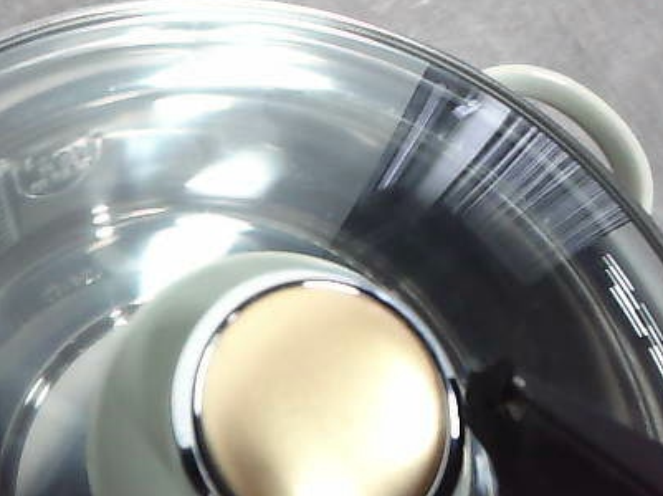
| fingertip-to-knob at x=319, y=417 distance | 2 cm |
